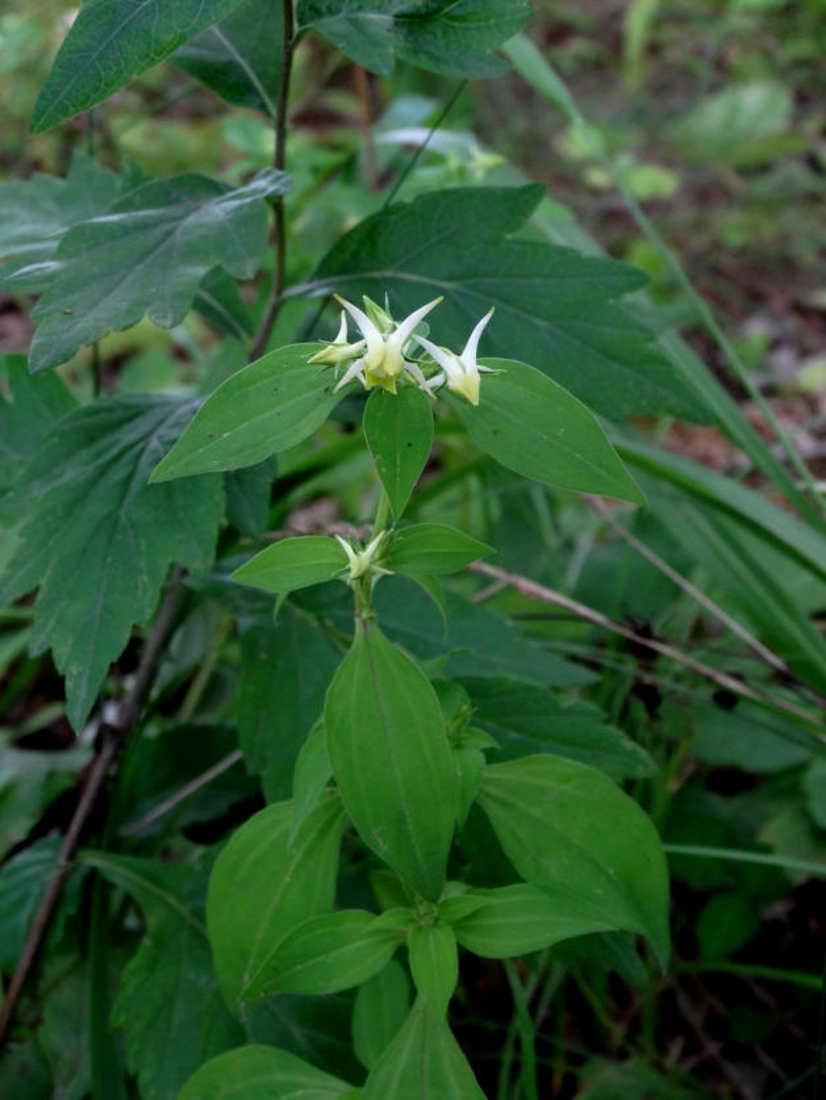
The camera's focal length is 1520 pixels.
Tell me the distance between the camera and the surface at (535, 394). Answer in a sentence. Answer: The surface at (535, 394) sits 33.6 centimeters from the camera.
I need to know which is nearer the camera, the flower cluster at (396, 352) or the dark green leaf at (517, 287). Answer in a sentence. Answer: Comparing the flower cluster at (396, 352) and the dark green leaf at (517, 287), the smaller distance from the camera belongs to the flower cluster.
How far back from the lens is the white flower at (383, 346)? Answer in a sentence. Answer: The camera is separated from the white flower at (383, 346) by 32.2 centimeters.
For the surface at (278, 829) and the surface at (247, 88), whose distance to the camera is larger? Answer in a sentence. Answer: Comparing how far the surface at (278, 829) and the surface at (247, 88) are from the camera, the farther is the surface at (247, 88).
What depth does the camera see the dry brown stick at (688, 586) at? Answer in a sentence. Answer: The camera is separated from the dry brown stick at (688, 586) by 51.4 centimeters.
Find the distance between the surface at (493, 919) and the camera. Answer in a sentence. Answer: The surface at (493, 919) lies at roughly 36.6 centimeters from the camera.
